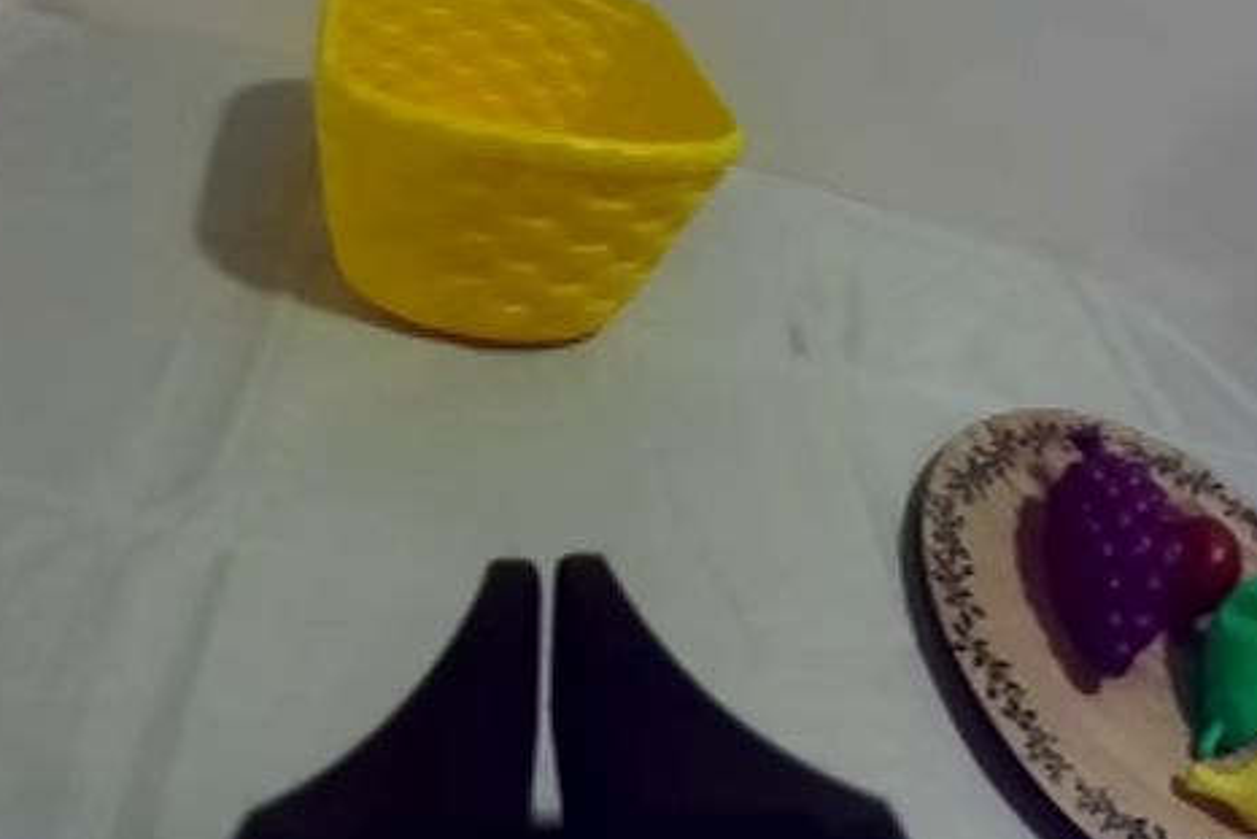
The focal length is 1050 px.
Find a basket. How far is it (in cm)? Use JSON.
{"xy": [530, 141], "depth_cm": 39.6}
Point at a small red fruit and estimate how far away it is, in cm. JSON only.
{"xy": [1209, 565], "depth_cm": 41.4}
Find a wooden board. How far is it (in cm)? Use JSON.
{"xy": [1096, 737], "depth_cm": 36.5}
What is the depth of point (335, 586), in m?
0.350
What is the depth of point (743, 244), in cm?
61.7
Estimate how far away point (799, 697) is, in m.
0.358
